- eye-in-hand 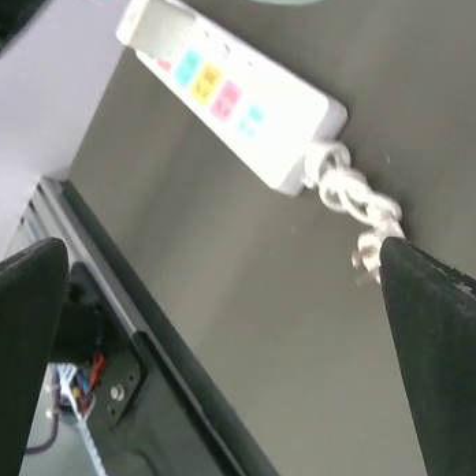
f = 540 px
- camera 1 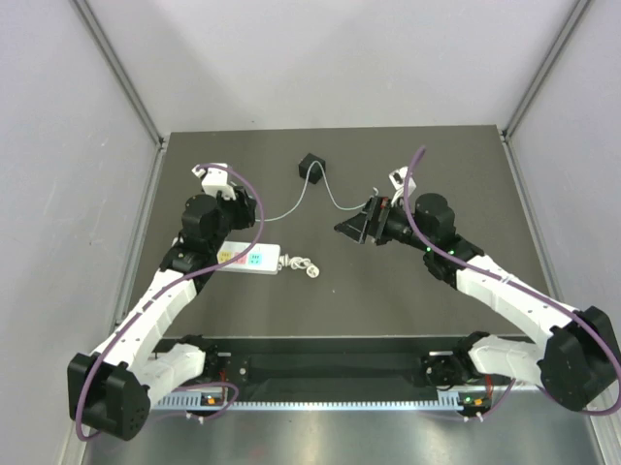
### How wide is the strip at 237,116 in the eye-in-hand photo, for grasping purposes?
78 millimeters

